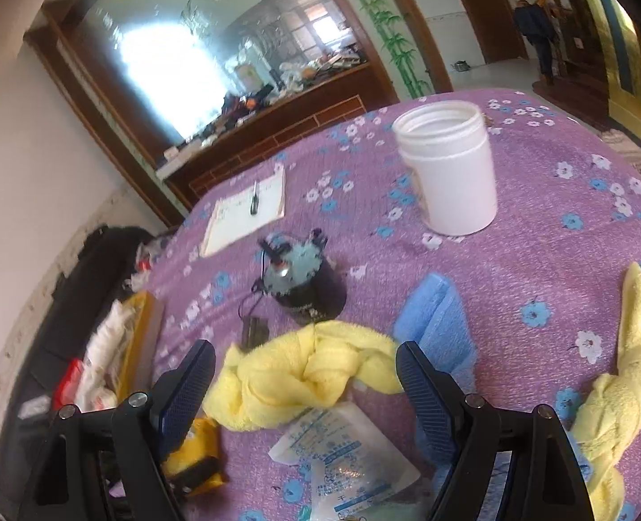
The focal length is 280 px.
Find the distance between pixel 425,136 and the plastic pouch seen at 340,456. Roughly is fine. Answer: 23 centimetres
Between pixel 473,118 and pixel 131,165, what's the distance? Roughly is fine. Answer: 183 centimetres
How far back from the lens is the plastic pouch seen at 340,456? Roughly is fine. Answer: 13 centimetres
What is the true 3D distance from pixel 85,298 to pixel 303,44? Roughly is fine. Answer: 158 centimetres
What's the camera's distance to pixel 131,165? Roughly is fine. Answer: 135 centimetres
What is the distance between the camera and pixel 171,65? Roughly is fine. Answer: 103 centimetres
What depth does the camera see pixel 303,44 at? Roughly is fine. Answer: 95 centimetres
